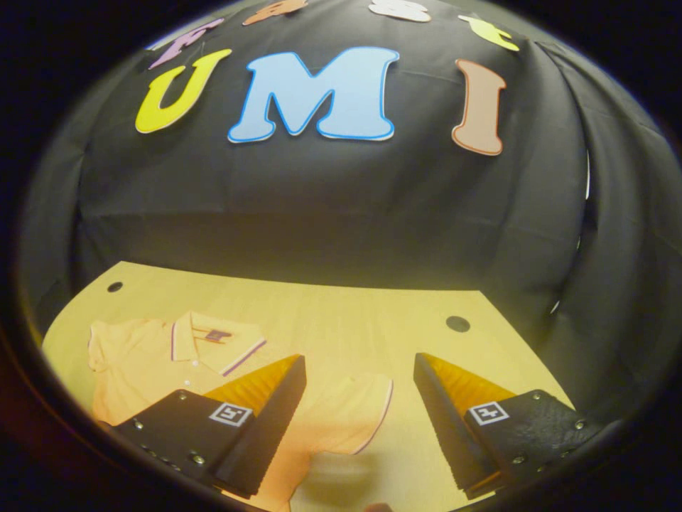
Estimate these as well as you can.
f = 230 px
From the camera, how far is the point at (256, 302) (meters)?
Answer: 0.42 m
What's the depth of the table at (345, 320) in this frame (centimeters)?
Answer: 40 cm
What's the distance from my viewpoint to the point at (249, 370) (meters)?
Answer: 0.27 m
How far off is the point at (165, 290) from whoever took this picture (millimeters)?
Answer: 411 mm
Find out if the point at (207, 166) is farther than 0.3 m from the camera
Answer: yes
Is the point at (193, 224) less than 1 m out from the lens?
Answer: yes
